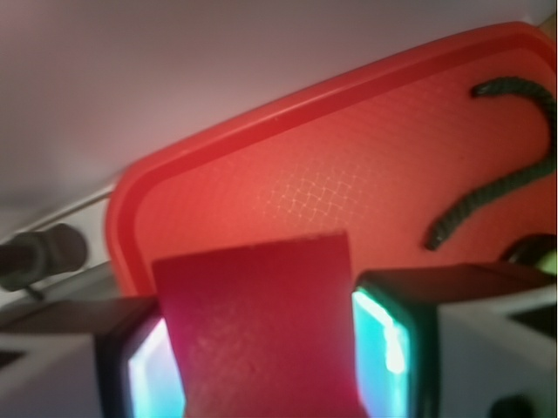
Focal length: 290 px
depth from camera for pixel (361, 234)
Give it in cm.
21.4 centimeters
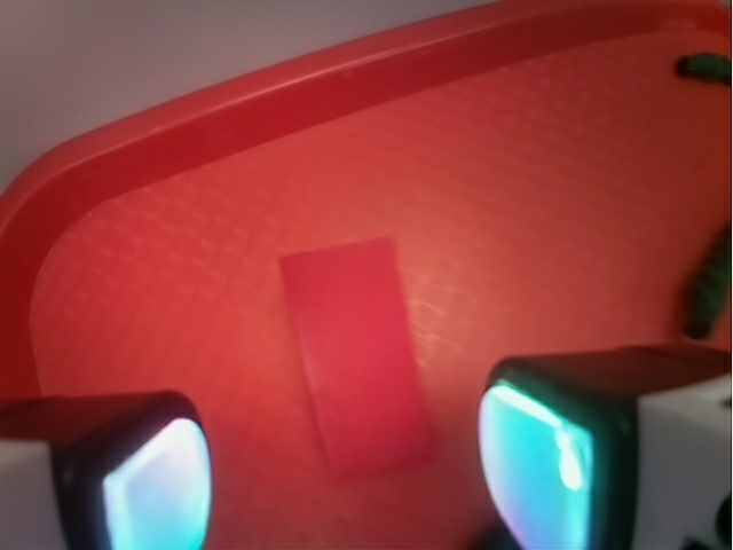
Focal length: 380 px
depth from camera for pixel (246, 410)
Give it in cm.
11.8 centimeters
